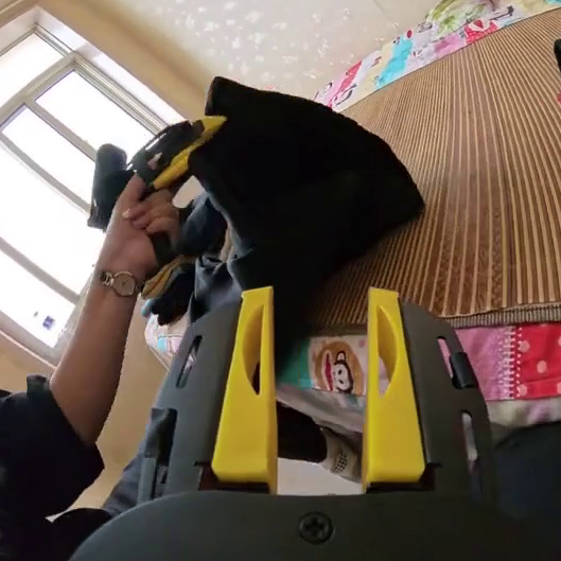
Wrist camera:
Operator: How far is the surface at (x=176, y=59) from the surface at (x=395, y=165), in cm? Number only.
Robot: 213.9
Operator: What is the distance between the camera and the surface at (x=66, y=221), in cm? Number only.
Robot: 142.9
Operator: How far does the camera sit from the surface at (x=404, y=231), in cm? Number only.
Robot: 30.6
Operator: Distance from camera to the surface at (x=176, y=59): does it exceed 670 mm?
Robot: Yes.
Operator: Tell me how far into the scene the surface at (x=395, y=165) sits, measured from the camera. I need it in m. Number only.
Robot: 0.286
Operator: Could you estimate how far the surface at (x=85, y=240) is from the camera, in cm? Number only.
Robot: 147.6
